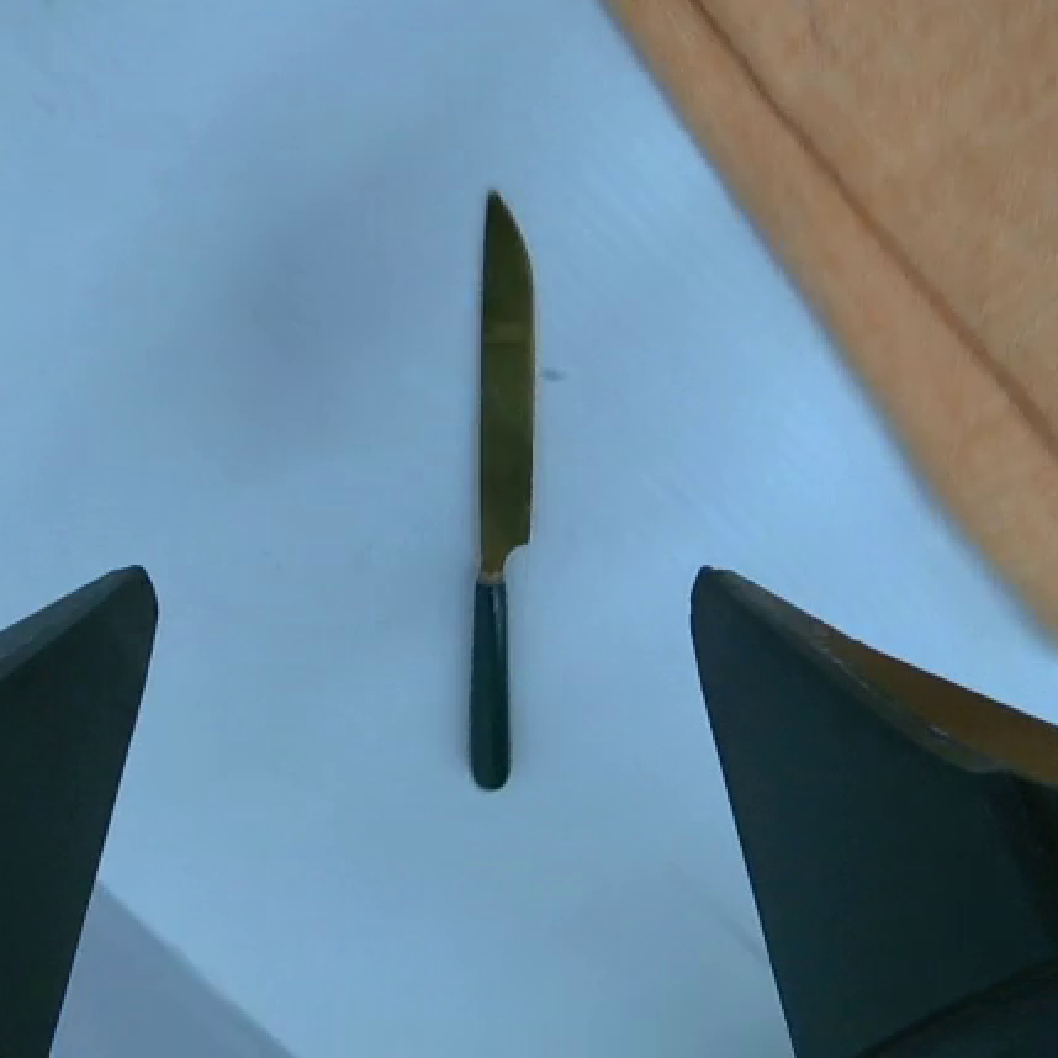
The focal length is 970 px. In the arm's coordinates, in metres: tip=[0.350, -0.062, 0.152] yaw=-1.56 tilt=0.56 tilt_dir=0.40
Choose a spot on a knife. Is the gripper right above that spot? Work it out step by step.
Knife: at (492, 492)
Going straight down, the gripper lands at: (539, 365)
Gap right in the image ≈ -0.013 m
Gap up in the image ≈ -0.040 m
Image right, in the arm's axes = (cos(yaw), sin(yaw)) = (cos(-1.56), sin(-1.56)) = (0.011, -1.000)
Image up, in the arm's axes = (-sin(yaw), cos(yaw)) = (1.000, 0.011)
Move = gap right · image right + gap up · image up = -0.013 · (0.011, -1.000) + (-0.040) · (1.000, 0.011) = (-0.040, 0.013) m
Goal = tip + move = (0.350, -0.062) + (-0.040, 0.013) = (0.310, -0.049) m
Distance to move = √((-0.040)² + 0.013²) = 0.042 m
Lined up (within 0.02 m)? 0.042 ≥ 0.02, so no
